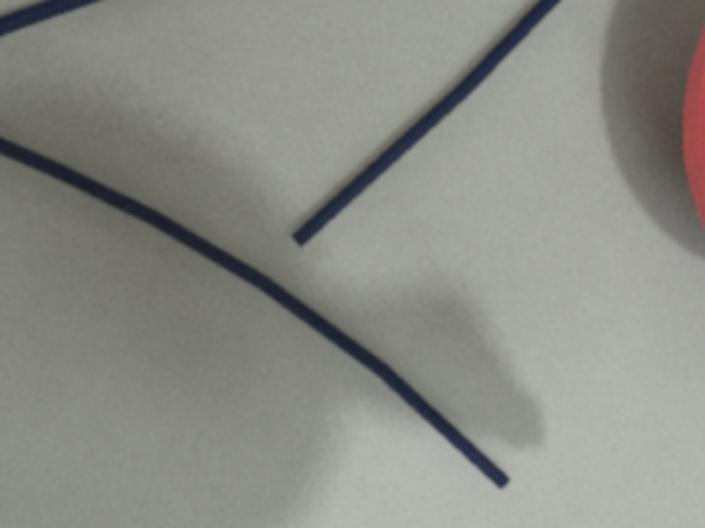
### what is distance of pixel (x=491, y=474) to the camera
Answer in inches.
About 7.0 in from the camera.

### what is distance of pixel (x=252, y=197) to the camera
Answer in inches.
About 7.1 in from the camera.

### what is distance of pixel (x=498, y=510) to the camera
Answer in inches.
About 7.1 in from the camera.

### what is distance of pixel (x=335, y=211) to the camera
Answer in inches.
About 7.0 in from the camera.

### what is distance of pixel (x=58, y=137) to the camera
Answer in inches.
About 7.1 in from the camera.

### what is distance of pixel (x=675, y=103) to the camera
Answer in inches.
About 7.3 in from the camera.

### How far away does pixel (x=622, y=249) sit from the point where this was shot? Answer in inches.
It's 7.3 in away.

